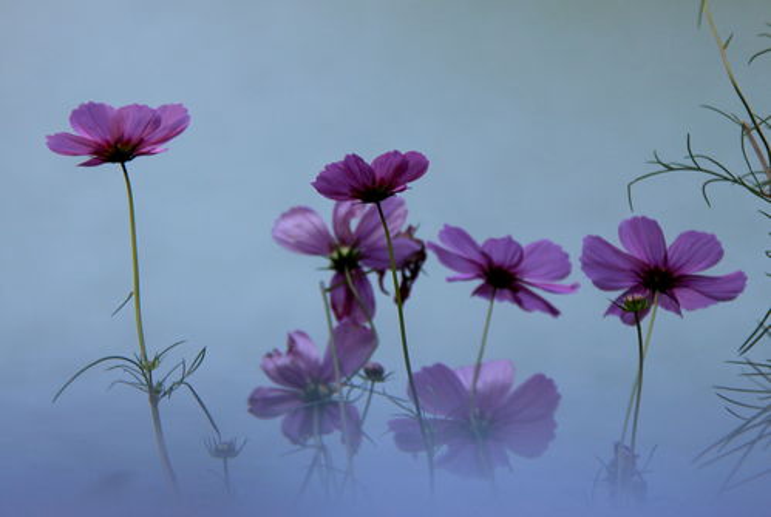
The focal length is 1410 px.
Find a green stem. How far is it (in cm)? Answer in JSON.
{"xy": [142, 341], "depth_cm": 62.4}
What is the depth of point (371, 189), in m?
0.628
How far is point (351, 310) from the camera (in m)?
0.639
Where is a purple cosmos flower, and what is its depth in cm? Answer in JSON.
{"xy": [658, 269], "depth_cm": 64.7}
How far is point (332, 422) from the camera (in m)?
0.601
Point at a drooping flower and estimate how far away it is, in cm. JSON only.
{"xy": [481, 417], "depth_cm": 59.4}
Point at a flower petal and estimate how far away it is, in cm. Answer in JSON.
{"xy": [529, 417], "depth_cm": 60.7}
